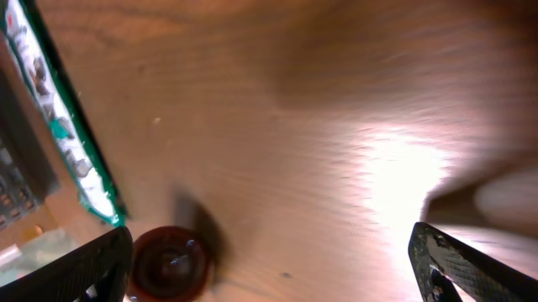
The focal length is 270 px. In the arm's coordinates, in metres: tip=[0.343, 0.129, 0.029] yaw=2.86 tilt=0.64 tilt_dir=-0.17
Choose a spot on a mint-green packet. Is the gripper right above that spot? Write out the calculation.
Mint-green packet: at (29, 42)
Where the gripper would land: (321, 191)
Error right in the image ≈ -0.299 m
Error up in the image ≈ 0.045 m
Image right, in the arm's axes = (cos(yaw), sin(yaw)) = (cos(2.86), sin(2.86)) = (-0.961, 0.278)
Image up, in the arm's axes = (-sin(yaw), cos(yaw)) = (-0.278, -0.961)
Move = error right × image right + error up × image up = -0.299 × (-0.961, 0.278) + 0.045 × (-0.278, -0.961) = (0.275, -0.126) m
New position = tip + move = (0.343, 0.129) + (0.275, -0.126) = (0.618, 0.003) m
Distance to move = √(0.275² + (-0.126)²) = 0.302 m
Lined up (within 0.02 m)? 0.302 ≥ 0.02, so no
